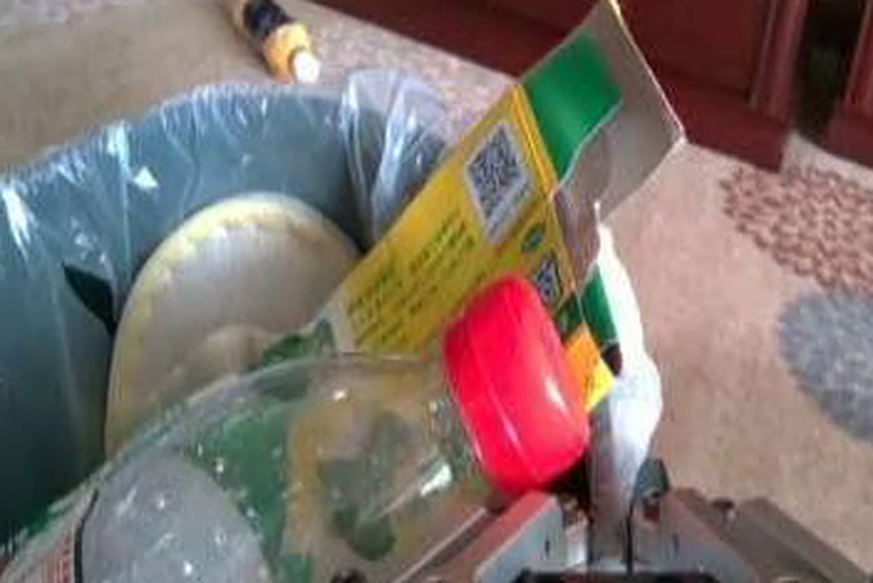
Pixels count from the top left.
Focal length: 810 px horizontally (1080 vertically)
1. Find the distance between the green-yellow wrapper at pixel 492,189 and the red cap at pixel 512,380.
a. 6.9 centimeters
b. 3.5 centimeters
a
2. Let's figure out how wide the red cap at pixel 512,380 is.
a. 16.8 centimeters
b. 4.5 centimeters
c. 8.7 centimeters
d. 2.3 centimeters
d
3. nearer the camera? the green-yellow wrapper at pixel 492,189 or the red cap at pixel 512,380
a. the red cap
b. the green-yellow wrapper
a
